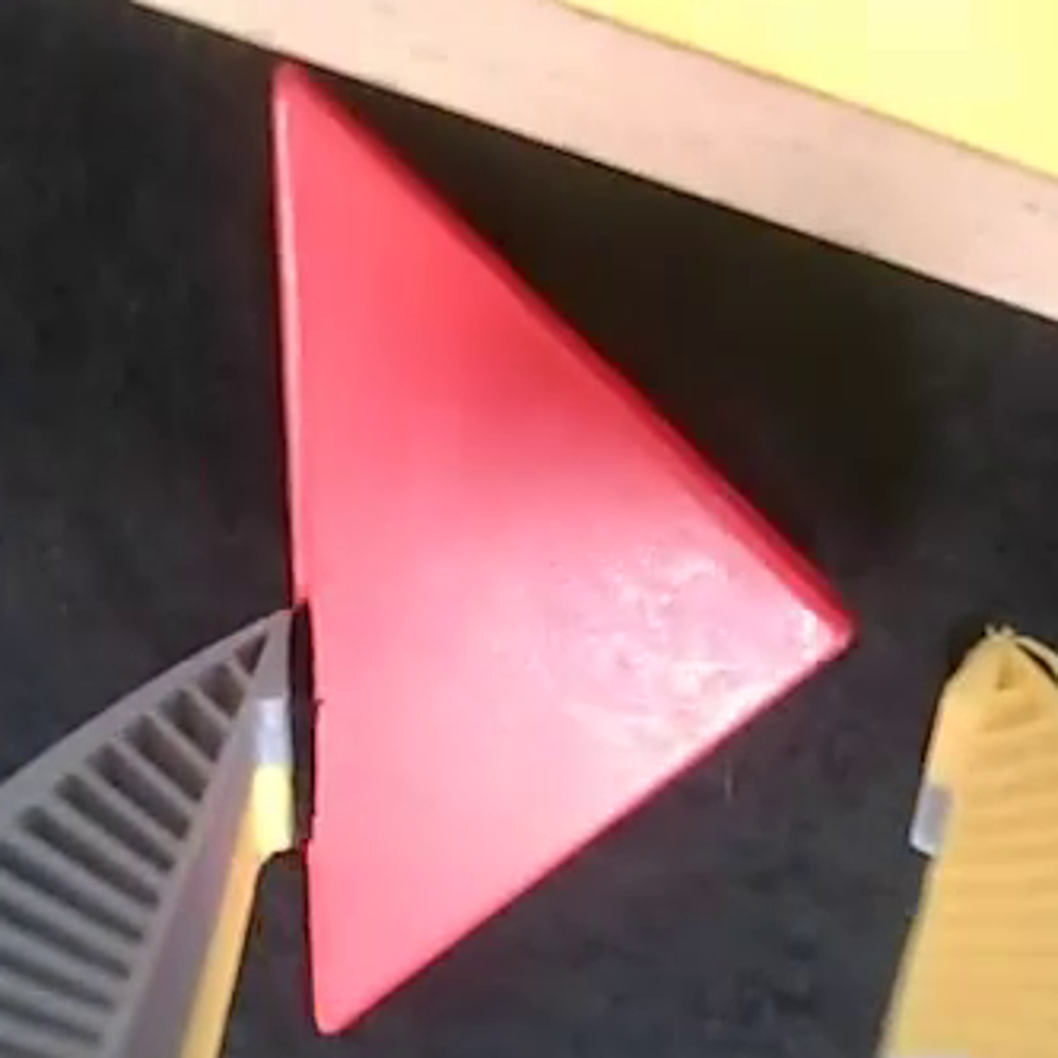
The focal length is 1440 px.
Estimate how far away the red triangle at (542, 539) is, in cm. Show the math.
Real span ≈ 4.1 cm
Opposite edges: (289, 552), (774, 528)
Span in the image = √((774 - 289)² + (552 - 528)²) = 486 px
Distance = focal length · real span / span in the image = 1440 · 4.1 / 486 = 12.1 cm
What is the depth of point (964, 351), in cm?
12.2
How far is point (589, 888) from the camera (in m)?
0.146
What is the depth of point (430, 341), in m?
0.115
